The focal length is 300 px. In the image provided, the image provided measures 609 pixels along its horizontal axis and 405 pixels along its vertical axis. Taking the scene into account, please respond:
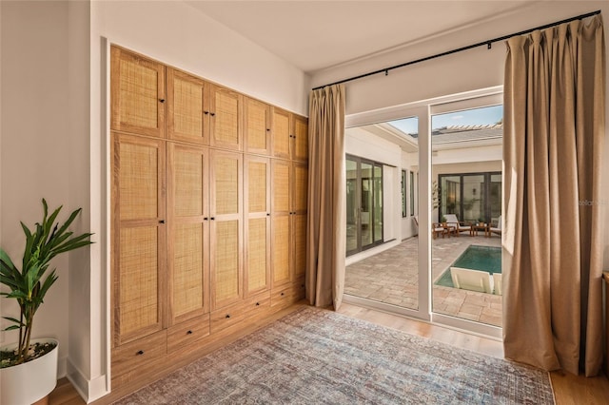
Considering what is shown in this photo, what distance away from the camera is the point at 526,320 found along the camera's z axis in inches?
93.4

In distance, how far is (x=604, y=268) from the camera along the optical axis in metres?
2.20

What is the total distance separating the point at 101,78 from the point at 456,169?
10.1ft

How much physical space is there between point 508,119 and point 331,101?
1789 mm

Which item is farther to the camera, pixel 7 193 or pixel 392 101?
pixel 392 101

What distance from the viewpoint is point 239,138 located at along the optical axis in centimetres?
287

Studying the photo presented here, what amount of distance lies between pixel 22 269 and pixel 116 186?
730mm

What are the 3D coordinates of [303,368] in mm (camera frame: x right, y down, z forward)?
(-11, 1238, 2232)

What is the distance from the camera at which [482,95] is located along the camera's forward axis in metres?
2.75

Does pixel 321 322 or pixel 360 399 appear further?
pixel 321 322

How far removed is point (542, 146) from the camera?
228cm

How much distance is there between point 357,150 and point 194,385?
2.94 m

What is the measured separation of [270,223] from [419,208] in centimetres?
159

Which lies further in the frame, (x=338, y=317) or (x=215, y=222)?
(x=338, y=317)

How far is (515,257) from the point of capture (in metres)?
2.38

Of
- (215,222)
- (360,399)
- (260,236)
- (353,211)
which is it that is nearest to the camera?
(360,399)

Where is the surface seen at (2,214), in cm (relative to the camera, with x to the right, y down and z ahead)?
(-198, 8, 196)

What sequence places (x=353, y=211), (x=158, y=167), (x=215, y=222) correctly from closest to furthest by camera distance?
(x=158, y=167) → (x=215, y=222) → (x=353, y=211)

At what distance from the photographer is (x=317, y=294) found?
348cm

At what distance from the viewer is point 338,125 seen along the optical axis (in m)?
3.40

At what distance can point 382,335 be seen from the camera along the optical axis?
2.77 meters

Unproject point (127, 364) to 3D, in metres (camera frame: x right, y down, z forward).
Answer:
(-1.23, 1.13, 2.09)

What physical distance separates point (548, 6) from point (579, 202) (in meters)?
1.55
